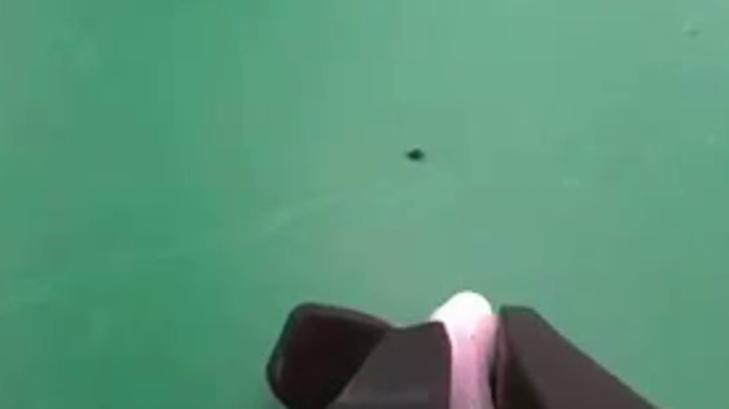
The real-world distance between the spot at 471,399 and the spot at 394,352 is approximately 1.1 cm.
As far as I can tell, the spot at 320,341 is 10.0 cm from the camera.
In this image, the depth of the spot at 505,344 is roughly 9.7 cm.
The spot at 355,331 appears at a camera distance of 9.9 cm.
The spot at 600,376 appears at a camera distance of 8.3 cm.
The actual distance between the spot at 466,346 and the spot at 600,376 is close to 1.7 cm.
